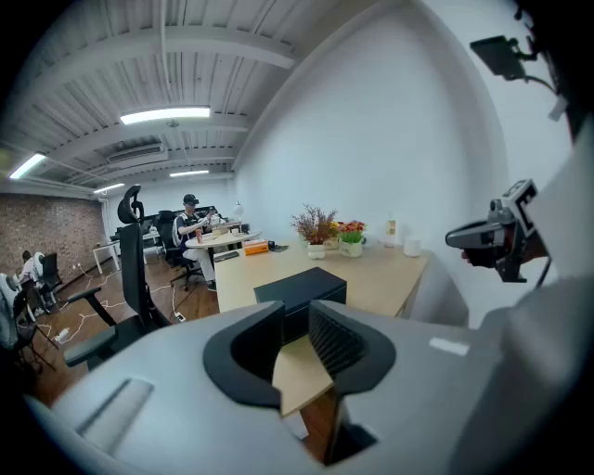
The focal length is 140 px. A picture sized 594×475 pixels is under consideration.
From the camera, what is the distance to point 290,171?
1.753m

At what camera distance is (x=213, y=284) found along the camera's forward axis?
178.8 cm

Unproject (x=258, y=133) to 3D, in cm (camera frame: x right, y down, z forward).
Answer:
(-78.5, -209.7, 242.6)

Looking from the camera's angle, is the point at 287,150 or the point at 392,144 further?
the point at 287,150

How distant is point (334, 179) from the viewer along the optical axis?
1.195m

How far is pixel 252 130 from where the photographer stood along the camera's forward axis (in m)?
2.425

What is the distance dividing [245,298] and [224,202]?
545.5 cm

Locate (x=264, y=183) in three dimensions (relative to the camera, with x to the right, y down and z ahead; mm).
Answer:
(-625, -998, 2524)

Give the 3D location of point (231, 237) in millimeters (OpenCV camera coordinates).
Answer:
(-755, 26, 1528)

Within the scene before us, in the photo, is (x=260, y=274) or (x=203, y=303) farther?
(x=203, y=303)

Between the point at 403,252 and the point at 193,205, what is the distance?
8.278 ft

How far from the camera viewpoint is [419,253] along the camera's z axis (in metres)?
0.600

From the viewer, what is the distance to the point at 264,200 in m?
2.604

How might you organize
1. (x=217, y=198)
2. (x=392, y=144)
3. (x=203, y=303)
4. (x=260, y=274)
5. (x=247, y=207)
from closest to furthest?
(x=260, y=274), (x=392, y=144), (x=203, y=303), (x=247, y=207), (x=217, y=198)

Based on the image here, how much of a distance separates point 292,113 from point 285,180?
0.906m

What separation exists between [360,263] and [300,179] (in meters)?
1.289

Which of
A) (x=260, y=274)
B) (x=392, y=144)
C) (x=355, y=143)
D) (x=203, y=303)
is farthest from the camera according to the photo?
(x=203, y=303)

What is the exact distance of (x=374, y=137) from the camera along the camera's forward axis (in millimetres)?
798

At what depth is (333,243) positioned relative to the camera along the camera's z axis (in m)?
0.872

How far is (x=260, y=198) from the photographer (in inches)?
109.52

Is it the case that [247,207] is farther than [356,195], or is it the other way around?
[247,207]

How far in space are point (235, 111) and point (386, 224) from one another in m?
3.341

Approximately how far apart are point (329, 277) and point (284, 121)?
216.2cm
